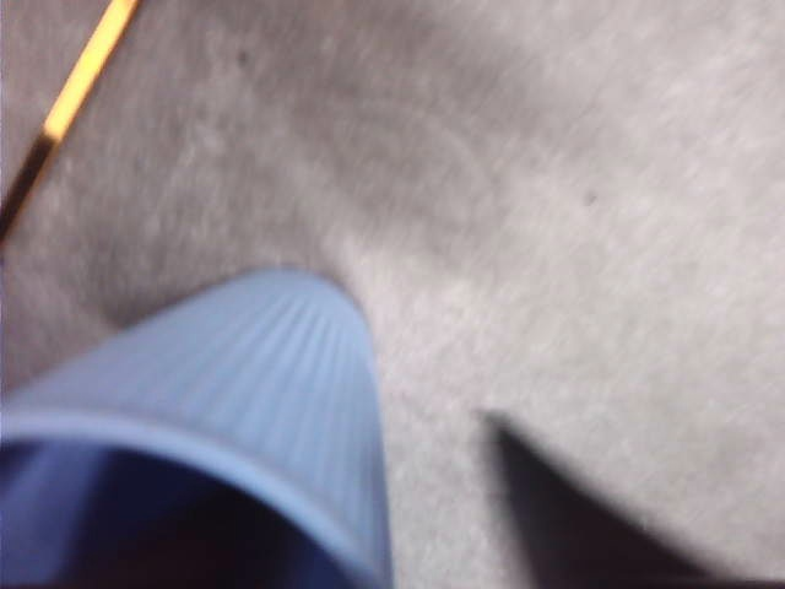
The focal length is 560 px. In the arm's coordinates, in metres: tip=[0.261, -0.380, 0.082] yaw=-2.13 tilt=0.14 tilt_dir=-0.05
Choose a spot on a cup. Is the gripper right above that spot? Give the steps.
Cup: at (247, 382)
Going straight down, the gripper lands at: (417, 346)
Error right in the picture: about -0.036 m
Error up in the picture: about 0.009 m, after correcting for the viewing angle (in raw pixels, the point is below the landing spot)
Picture right, in the arm's axes = (cos(yaw), sin(yaw)) = (cos(-2.13), sin(-2.13)) = (-0.531, -0.848)
Picture up, in the arm's axes = (-sin(yaw), cos(yaw)) = (0.848, -0.531)
Move = error right * picture right + error up * picture up = -0.036 * (-0.531, -0.848) + 0.009 * (0.848, -0.531) = (0.027, 0.026) m
Target = tip + move = (0.261, -0.380) + (0.027, 0.026) = (0.288, -0.354) m
Distance to move = sqrt(0.027^2 + 0.026^2) = 0.037 m
Lined up (within 0.02 m)? 0.037 >= 0.02, so no
